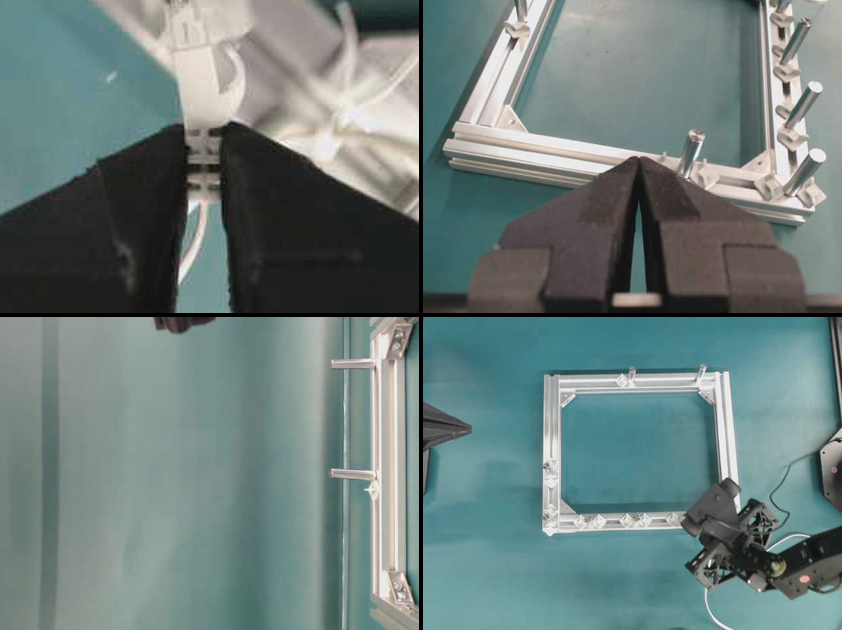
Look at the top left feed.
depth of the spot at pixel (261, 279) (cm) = 8.7
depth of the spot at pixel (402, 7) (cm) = 23.3
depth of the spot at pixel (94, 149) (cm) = 23.5
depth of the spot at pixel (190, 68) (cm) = 15.8
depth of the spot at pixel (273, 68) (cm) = 20.4
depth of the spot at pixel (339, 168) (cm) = 20.5
